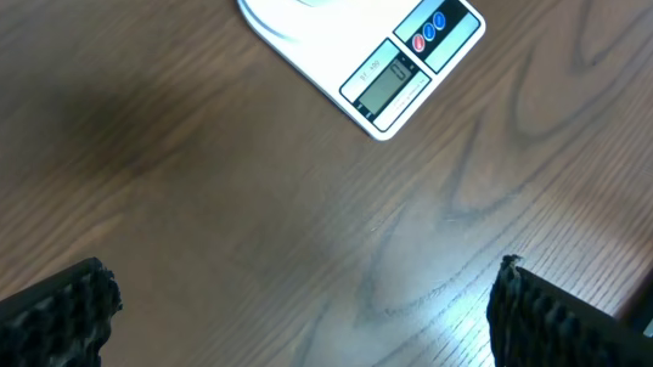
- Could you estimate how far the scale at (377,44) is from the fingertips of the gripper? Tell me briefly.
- approx 28.8 centimeters
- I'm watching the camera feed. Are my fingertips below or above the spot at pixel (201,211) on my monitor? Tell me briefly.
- The fingertips appear below the spot at pixel (201,211) in the picture.
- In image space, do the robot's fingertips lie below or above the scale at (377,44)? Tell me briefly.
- The robot's fingertips appear below the scale at (377,44) in the camera image.
